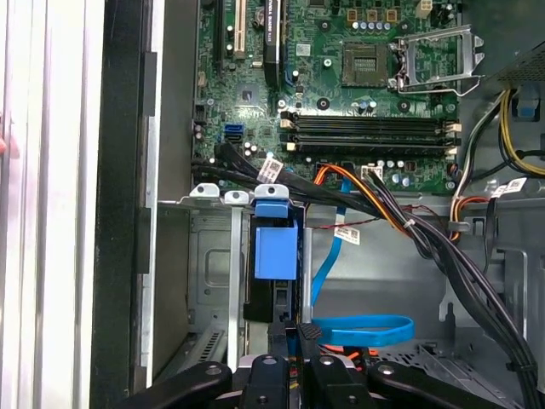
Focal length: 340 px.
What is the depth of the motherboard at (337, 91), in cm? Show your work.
Physical size: about 24.4 cm
Endpoints: (196, 83), (456, 98)
Size in the image = sqrt((456 - 196)^2 + (98 - 83)^2) = 260 px
Distance from the camera = focal length * physical size / size in the image = 340 * 24.4 / 260 = 31.9 cm
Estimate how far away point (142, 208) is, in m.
0.163
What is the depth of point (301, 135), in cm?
31.1
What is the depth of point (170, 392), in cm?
9.4
